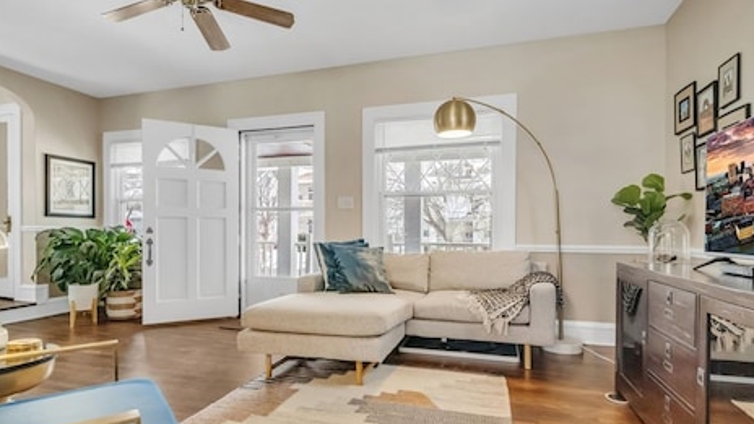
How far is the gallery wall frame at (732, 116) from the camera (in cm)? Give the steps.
Opposite edges: (717, 123), (751, 109)
Physical size: about 21.0 cm
Apparent size = sqrt((751 - 717)^2 + (123 - 109)^2) = 37 px
Focal length: about 410 px
Depth = focal length * physical size / apparent size = 410 * 21.0 / 37 = 232.7 cm
